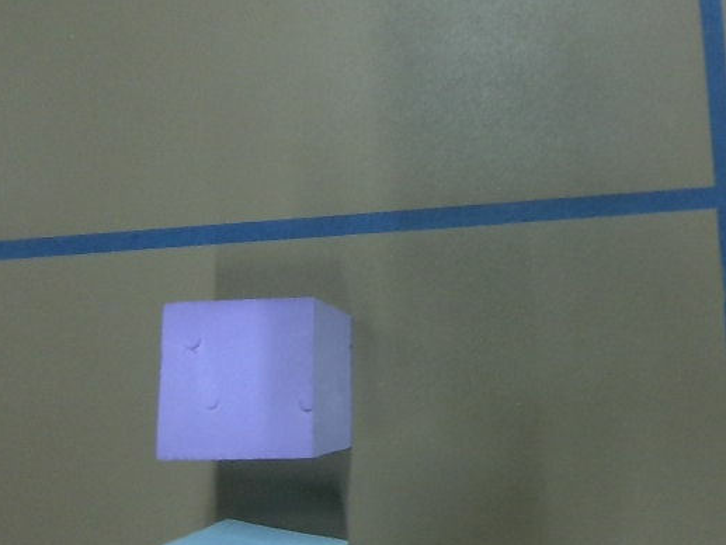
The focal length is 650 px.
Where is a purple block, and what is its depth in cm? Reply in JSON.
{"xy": [256, 370], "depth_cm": 24.5}
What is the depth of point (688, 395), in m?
0.283
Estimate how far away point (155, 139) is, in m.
0.329
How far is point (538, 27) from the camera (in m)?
0.312
